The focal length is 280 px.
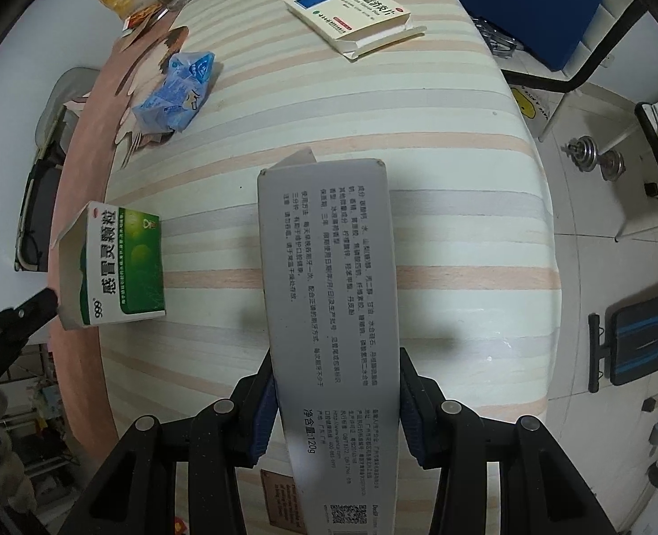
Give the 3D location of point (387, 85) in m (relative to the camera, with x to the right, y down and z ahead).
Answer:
(0.041, -0.132, 0.165)

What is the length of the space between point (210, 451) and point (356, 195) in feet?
0.282

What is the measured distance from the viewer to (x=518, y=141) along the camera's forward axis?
0.138 m

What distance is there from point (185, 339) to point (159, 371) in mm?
54

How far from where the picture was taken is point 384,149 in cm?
16.2

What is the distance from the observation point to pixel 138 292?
7.09 inches

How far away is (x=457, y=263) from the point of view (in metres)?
0.145

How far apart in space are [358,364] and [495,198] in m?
0.129

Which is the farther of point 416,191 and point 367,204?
point 416,191

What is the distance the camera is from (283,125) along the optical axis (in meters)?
0.184

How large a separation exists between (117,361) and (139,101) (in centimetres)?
32.1

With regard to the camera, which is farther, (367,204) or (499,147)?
(499,147)

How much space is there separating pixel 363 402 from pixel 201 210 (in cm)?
18.4

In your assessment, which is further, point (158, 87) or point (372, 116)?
point (158, 87)

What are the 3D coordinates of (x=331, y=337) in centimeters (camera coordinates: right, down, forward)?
(0.1, 2.3, 8.8)

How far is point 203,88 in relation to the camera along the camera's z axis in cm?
20.3

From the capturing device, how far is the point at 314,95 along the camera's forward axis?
0.180 meters

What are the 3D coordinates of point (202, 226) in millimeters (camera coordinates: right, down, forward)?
(-98, -33, 197)

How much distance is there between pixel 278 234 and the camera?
9.0 centimetres

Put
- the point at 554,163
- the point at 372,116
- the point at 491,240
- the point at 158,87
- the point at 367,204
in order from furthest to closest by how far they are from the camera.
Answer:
the point at 554,163 > the point at 158,87 > the point at 372,116 > the point at 491,240 > the point at 367,204

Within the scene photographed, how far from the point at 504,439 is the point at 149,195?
0.306 m

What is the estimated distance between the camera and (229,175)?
0.194m

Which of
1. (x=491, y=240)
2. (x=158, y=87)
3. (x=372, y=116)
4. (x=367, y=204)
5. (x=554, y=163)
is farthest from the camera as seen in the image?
(x=554, y=163)
